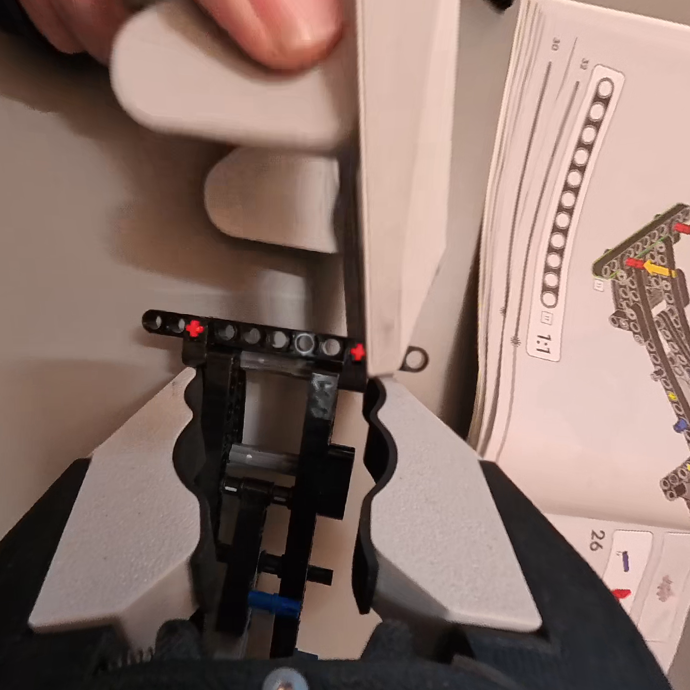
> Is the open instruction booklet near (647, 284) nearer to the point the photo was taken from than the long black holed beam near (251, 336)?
no
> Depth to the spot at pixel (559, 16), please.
roughly 7.3 inches
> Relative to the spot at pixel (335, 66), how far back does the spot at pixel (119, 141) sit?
roughly 2.8 inches
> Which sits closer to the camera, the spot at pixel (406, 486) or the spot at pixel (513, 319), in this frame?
the spot at pixel (406, 486)
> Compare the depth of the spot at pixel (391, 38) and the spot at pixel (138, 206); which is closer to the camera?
the spot at pixel (391, 38)
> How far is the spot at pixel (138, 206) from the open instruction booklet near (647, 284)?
roughly 7.8 inches
